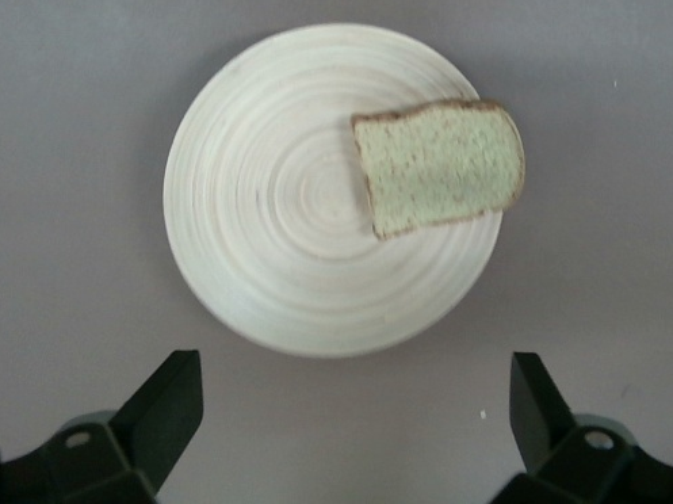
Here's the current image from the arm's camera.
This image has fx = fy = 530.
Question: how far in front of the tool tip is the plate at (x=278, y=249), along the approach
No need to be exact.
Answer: About 32 centimeters.

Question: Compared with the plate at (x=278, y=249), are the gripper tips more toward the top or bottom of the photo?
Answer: Bottom.

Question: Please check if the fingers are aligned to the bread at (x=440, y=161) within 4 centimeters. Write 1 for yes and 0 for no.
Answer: 0

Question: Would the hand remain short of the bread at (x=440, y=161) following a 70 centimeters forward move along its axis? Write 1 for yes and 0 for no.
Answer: 0

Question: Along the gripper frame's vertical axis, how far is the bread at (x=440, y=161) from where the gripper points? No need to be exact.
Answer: 6 centimeters up.

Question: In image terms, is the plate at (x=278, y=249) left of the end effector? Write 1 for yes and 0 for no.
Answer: 1

